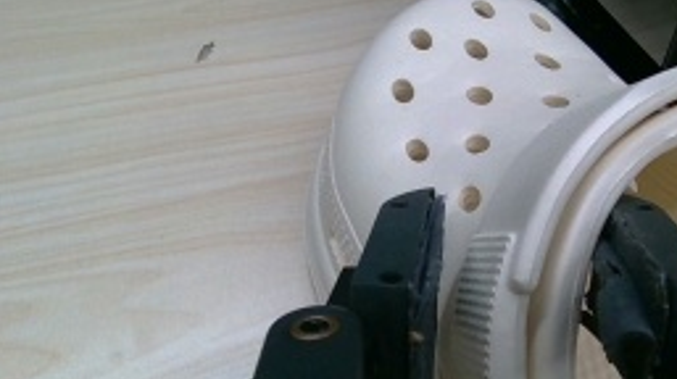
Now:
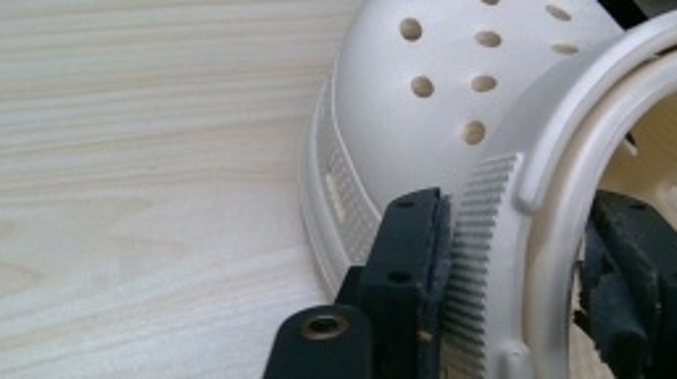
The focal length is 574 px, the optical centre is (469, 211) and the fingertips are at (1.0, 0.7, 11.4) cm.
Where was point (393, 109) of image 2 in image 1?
[390, 174]
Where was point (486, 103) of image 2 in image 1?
[480, 166]
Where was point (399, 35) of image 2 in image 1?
[391, 97]
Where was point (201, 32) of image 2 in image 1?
[202, 96]
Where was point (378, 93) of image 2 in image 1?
[374, 158]
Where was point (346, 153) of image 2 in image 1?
[347, 220]
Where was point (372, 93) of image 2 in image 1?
[369, 159]
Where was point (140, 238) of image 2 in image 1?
[153, 309]
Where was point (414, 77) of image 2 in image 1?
[409, 140]
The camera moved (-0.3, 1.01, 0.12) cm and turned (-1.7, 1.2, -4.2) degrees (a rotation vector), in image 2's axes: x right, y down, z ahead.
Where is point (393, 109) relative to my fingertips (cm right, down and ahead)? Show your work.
In image 1: (390, 174)
Lens distortion: small
With the camera's turn undone = (390, 174) rotated by (1.7, -1.2, 4.2) degrees = (381, 151)
Disparity in y = 151 − 109 = 42 px
Pixels from centre = 151 − 211 = -60 px
Depth = (focal length × move down − pixels from centre × move ahead) / disparity = (574 × 1.01 − (-60) × 0.12) / 42 = (579.74 − (-7.2)) / 42 = 586.94 / 42 = 14.0 cm
Right of the camera = (x − centre x) × depth / focal length = (393 − 469) × 14.0 / 574 = -1.9 cm
Down from the camera = (y − centre y) × depth / focal length = (109 − 211) × 14.0 / 574 = -2.5 cm
Offset = (right, down, depth) − fingertips = (-1.9, -2.5, 14.0) − (1.0, 0.7, 11.4) = (-2.9, -3.2, 2.6) cm
Would the fingertips close on that exact spot? no
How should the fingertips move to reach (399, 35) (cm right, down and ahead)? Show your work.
In image 1: (391, 97)
Lens distortion: small
With the camera's turn undone = (391, 97) rotated by (1.7, -1.2, 4.2) degrees = (387, 73)
Disparity in y = 73 − 35 = 38 px
Pixels from centre = 73 − 211 = -138 px
Depth = (focal length × move down − pixels from centre × move ahead) / disparity = (574 × 1.01 − (-138) × 0.12) / 38 = (579.74 − (-16.56)) / 38 = 596.3 / 38 = 15.7 cm
Right of the camera = (x − centre x) × depth / focal length = (399 − 469) × 15.7 / 574 = -1.9 cm
Down from the camera = (y − centre y) × depth / focal length = (35 − 211) × 15.7 / 574 = -4.8 cm
Offset = (right, down, depth) − fingertips = (-1.9, -4.8, 15.7) − (1.0, 0.7, 11.4) = (-2.9, -5.5, 4.3) cm
Would the fingertips close on that exact spot? no
